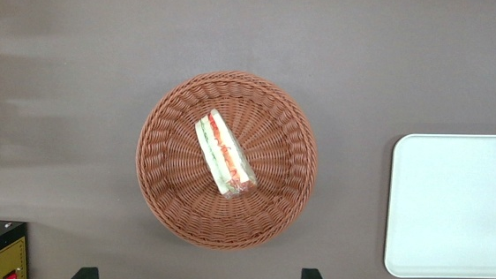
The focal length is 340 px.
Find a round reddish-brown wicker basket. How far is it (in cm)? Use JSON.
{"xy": [164, 168], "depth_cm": 60.1}
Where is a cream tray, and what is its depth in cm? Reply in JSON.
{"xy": [451, 204], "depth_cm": 61.8}
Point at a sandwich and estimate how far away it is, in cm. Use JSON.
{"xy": [226, 154], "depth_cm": 50.9}
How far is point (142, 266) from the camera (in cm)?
64.2
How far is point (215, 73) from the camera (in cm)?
53.5
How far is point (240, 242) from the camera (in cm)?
57.9
